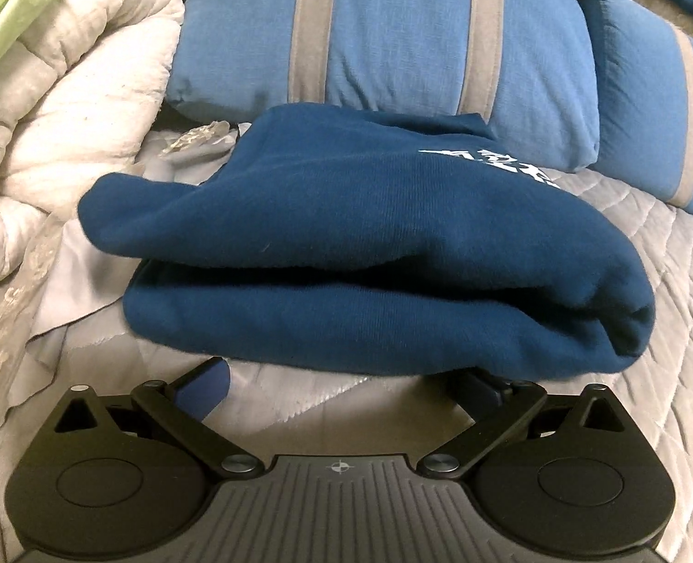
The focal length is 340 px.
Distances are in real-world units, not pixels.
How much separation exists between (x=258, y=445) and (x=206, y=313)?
0.177 feet

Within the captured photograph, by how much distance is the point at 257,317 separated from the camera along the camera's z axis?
0.396 ft

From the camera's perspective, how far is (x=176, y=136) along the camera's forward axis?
0.35 meters

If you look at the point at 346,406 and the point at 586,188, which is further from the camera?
the point at 586,188

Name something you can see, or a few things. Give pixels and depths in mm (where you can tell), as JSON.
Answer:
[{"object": "quilted bedspread", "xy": [680, 299]}, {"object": "navy sweatshirt", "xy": [352, 254], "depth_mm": 101}]

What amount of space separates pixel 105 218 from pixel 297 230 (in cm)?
8.2

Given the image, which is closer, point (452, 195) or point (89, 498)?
point (89, 498)

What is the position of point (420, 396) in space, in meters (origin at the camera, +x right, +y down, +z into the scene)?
(0.029, 0.045, 0.126)

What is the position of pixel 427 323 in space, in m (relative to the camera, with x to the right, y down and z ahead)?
(0.028, 0.014, 0.113)

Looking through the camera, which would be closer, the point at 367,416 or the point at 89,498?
the point at 89,498

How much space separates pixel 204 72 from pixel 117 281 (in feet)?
0.87

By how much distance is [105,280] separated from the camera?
15.5 centimetres

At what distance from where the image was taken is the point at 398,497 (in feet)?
0.17

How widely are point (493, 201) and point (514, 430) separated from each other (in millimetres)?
66

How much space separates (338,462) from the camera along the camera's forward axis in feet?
0.20

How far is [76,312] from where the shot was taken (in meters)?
0.14

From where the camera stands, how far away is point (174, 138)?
339mm

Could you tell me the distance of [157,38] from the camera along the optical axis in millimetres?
238
